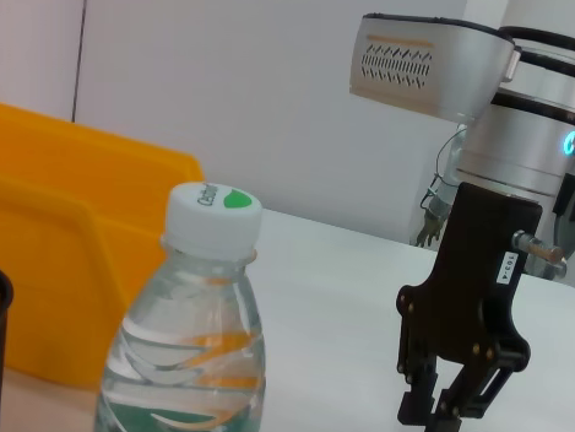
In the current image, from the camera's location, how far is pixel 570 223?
80.57 inches

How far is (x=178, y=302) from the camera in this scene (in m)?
0.247

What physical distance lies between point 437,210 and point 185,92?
1360mm

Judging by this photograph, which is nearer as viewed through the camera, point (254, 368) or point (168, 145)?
point (254, 368)

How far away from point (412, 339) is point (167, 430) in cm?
20.1

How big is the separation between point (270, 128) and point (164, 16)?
16.6 centimetres

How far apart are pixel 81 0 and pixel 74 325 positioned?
1.693ft

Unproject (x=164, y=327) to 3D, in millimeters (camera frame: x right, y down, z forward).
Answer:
(-40, 37, 247)

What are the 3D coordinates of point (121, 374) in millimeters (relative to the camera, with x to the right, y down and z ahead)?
(-55, 53, 251)

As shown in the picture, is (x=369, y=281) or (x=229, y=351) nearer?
(x=229, y=351)

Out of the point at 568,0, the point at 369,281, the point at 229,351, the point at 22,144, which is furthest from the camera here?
the point at 369,281

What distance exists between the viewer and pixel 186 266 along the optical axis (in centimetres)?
24.4

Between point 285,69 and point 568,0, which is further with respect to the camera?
point 285,69

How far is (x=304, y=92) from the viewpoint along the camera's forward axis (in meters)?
0.823

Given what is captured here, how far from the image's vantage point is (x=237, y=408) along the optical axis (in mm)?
255

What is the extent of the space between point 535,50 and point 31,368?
32.7 centimetres

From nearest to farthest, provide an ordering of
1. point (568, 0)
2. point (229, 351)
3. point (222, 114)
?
point (229, 351) < point (568, 0) < point (222, 114)

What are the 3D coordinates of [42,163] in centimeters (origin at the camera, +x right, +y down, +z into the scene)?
(-17.6, -3.7, 54.4)

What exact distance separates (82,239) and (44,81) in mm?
448

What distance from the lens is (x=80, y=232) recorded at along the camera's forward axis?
15.68 inches

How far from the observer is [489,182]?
362 millimetres

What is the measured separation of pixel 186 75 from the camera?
2.763 feet

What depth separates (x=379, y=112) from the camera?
2.671ft
